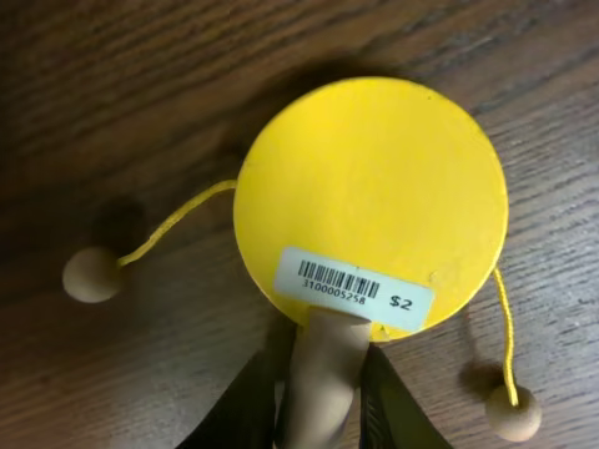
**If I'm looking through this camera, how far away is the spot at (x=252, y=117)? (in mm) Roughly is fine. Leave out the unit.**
81

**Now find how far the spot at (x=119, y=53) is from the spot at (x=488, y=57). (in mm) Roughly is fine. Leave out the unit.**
71

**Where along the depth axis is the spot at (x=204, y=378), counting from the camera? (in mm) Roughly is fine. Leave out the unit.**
102

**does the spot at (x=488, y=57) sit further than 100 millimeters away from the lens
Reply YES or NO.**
NO.

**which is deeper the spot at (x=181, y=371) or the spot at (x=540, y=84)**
spot at (x=181, y=371)

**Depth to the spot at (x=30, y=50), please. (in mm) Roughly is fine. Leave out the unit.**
79

